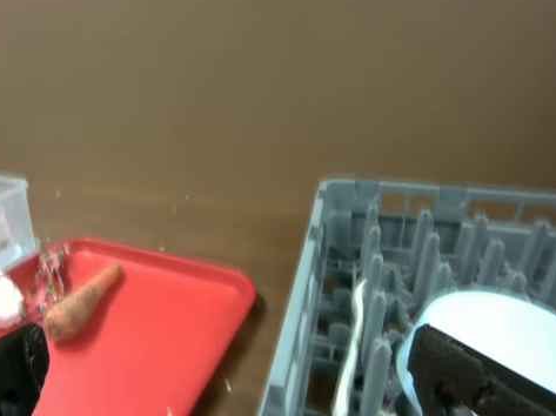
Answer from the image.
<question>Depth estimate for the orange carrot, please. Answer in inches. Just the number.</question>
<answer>14.2</answer>
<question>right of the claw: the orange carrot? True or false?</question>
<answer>false</answer>
